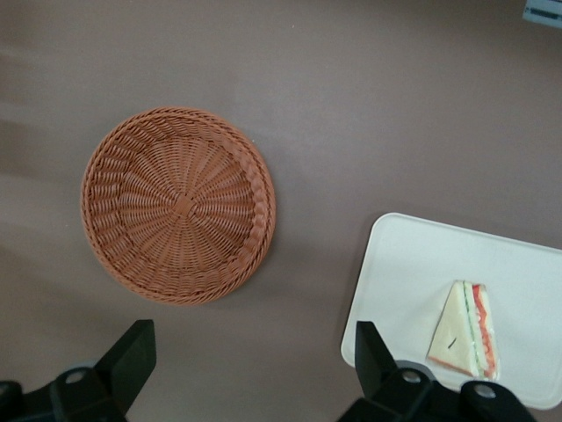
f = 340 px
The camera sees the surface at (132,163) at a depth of 21 in.
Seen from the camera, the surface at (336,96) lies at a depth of 21 in.
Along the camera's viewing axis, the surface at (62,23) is 21 in out.
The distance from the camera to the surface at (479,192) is 21 in.
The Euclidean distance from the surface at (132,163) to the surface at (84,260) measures 7 in.
